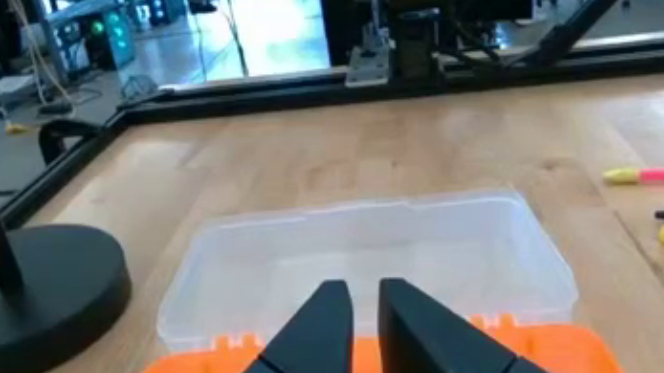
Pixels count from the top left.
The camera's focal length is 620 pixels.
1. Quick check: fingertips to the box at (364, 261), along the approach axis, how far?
0.274 m.
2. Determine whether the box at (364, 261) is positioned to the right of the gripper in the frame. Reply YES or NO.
YES
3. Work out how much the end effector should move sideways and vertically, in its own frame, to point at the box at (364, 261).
Right 0.031 m, then down 0.129 m.
